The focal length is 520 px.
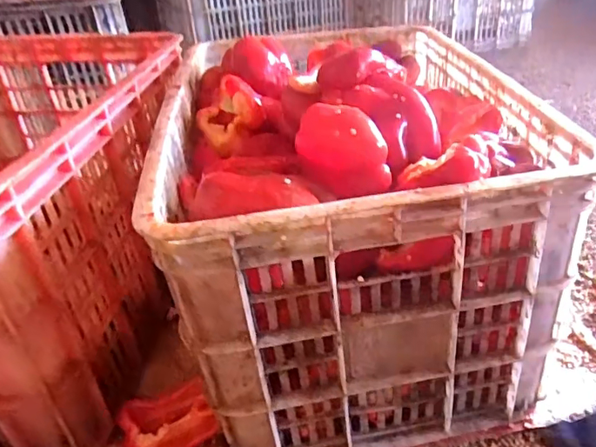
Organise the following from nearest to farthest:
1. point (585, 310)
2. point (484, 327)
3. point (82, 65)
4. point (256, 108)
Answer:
point (484, 327)
point (256, 108)
point (585, 310)
point (82, 65)

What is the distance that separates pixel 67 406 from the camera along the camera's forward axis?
505mm

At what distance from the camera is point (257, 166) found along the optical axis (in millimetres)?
464

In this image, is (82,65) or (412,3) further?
(412,3)

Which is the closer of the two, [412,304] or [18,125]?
[412,304]

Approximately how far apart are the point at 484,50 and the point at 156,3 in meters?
1.023

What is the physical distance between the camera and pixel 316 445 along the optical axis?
498mm

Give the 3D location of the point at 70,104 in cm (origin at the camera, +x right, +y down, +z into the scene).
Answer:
(-35.4, -18.7, 87.1)

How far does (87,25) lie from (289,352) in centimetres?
92.7

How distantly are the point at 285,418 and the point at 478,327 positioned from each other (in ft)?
0.634

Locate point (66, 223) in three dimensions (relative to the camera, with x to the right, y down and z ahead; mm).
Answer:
(-206, 1, 498)

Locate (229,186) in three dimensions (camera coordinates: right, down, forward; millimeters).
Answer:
(-50, -28, 403)

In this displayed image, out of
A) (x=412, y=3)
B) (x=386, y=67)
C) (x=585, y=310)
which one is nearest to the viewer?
(x=386, y=67)

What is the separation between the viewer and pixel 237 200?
395mm

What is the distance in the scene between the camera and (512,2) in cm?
155.7

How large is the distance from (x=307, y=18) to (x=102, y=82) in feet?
2.806

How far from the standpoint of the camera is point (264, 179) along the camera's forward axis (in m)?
0.395

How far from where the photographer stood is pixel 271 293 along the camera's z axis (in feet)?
1.278

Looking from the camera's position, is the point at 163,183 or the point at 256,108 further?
the point at 256,108

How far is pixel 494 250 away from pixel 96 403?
39.7cm

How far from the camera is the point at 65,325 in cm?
48.8

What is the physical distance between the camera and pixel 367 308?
410 millimetres

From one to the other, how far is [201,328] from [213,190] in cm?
10.5
